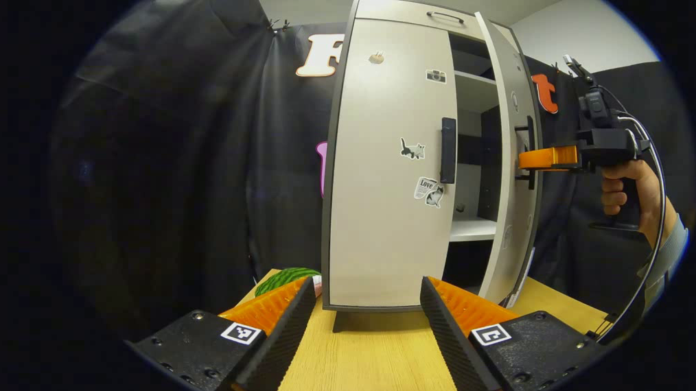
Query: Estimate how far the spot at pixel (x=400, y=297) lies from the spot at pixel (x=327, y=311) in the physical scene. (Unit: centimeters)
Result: About 27.3 centimeters
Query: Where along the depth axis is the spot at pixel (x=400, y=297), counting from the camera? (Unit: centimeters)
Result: About 43.3 centimeters
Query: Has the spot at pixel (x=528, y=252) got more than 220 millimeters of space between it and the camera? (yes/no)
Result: Yes
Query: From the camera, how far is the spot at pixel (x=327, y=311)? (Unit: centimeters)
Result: About 58.1 centimeters
